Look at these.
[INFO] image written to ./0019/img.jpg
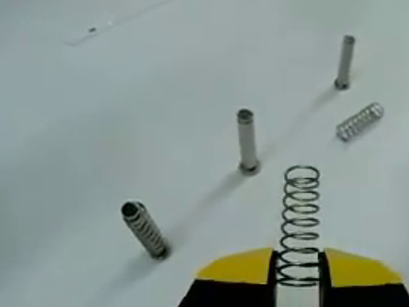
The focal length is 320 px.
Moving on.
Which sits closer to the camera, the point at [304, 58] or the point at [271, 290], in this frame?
the point at [271, 290]
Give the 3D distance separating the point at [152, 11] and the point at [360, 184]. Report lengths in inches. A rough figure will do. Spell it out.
seventeen inches
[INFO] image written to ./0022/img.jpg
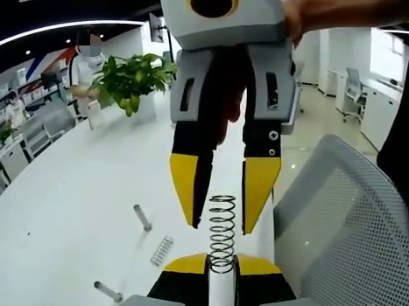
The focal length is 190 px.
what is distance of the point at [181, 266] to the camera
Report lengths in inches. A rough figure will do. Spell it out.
three inches
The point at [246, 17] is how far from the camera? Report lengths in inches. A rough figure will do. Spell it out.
three inches
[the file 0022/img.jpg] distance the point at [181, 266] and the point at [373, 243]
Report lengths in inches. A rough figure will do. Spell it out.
eight inches
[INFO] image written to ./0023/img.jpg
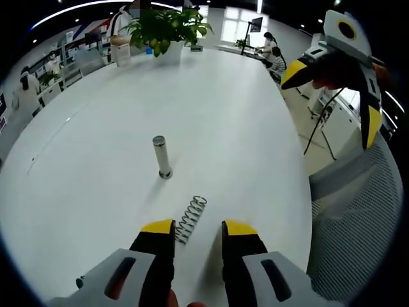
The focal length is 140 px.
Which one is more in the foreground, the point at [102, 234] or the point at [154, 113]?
the point at [102, 234]
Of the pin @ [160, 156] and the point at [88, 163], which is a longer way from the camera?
the point at [88, 163]
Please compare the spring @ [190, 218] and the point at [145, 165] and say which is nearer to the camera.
the spring @ [190, 218]
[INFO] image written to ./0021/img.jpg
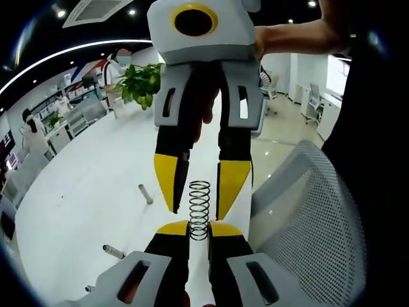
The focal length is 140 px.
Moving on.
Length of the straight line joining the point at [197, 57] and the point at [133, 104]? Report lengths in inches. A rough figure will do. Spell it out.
fifty inches
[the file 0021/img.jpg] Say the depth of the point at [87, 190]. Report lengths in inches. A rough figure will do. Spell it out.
twelve inches
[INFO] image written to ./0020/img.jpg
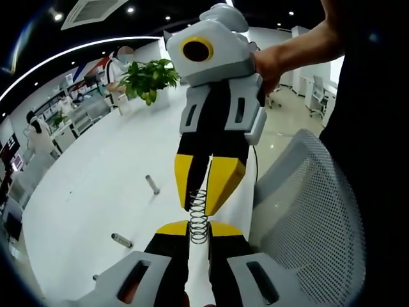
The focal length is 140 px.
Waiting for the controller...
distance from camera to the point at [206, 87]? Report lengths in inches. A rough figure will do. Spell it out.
five inches
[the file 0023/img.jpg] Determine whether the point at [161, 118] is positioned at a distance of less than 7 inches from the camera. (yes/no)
no
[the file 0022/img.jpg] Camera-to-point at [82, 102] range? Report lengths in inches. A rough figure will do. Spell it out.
forty-nine inches
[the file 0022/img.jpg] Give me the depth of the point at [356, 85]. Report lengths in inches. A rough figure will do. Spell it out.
eighty-two inches
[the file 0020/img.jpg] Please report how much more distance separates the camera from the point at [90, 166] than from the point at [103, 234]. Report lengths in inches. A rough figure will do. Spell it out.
eight inches
